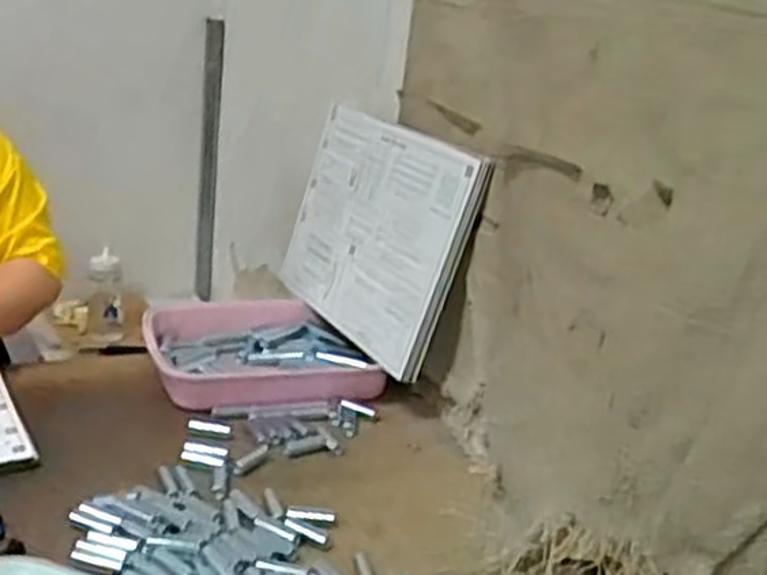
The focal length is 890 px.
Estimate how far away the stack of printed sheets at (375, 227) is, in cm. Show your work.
Edges: (473, 153), (390, 376)
Real size ≈ 32.4 cm
Size in the image = √((473 − 390)² + (376 − 153)²) = 238 px
Distance = focal length × real size ÷ size in the image = 890 × 32.4 ÷ 238 = 121.2 cm
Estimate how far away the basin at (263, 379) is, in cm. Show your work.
Edges: (161, 382), (380, 368)
Real size ≈ 30.6 cm
Size in the image = √((380 − 161)² + (382 − 368)²) = 219 px
Distance = focal length × real size ÷ size in the image = 890 × 30.6 ÷ 219 = 124.4 cm
